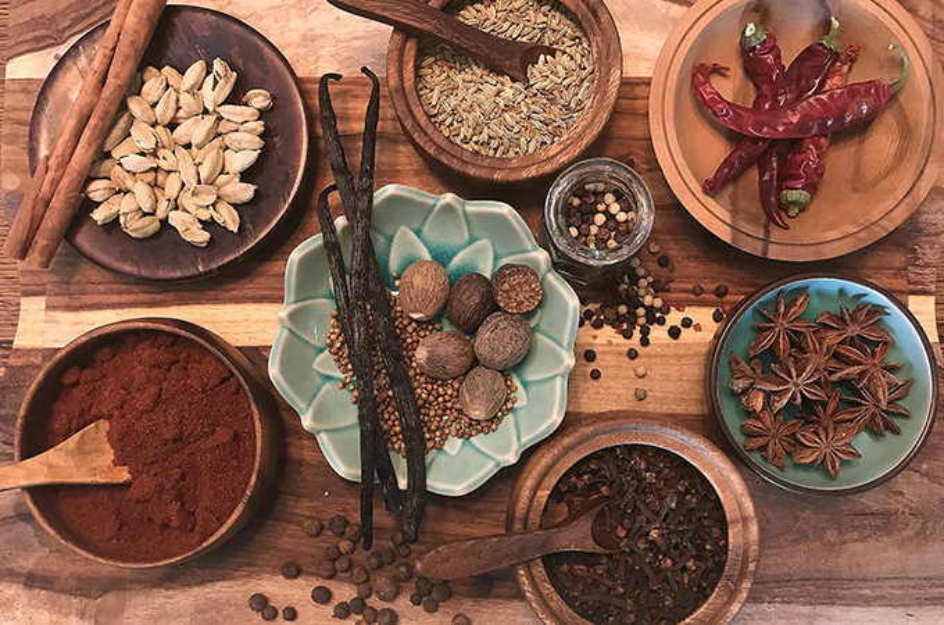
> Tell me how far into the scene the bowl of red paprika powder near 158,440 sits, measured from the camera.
roughly 28 centimeters
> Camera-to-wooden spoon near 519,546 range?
roughly 27 centimeters
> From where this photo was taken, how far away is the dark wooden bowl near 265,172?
roughly 30 centimeters
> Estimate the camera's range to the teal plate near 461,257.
roughly 31 centimeters
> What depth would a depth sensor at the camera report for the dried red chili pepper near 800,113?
roughly 30 centimeters
